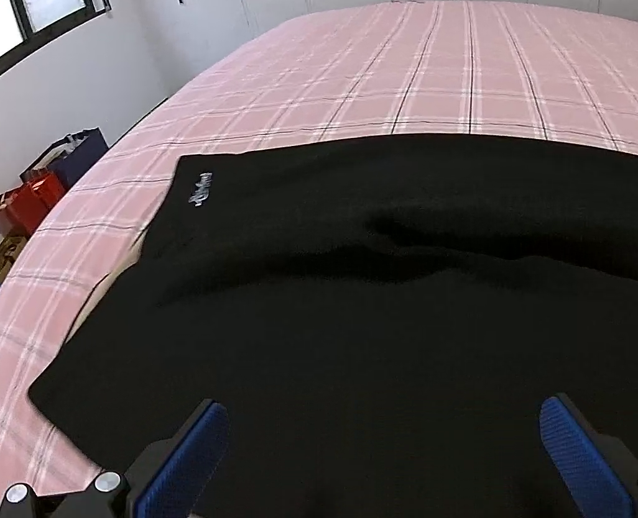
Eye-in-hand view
Operator: How far away does pixel (157,495) sit from the point where this was shot?
Robot: The depth is 70 millimeters.
Operator: Compared to pixel (91,135), how much farther from the lens is pixel (122,119)?
Robot: About 718 millimeters further away.
Operator: Could you estimate how far pixel (351,379) is from the camera?
Robot: It's 192 millimeters away.
Operator: Pixel (114,116) is how far from the camera?
Robot: Roughly 2069 millimeters from the viewpoint.
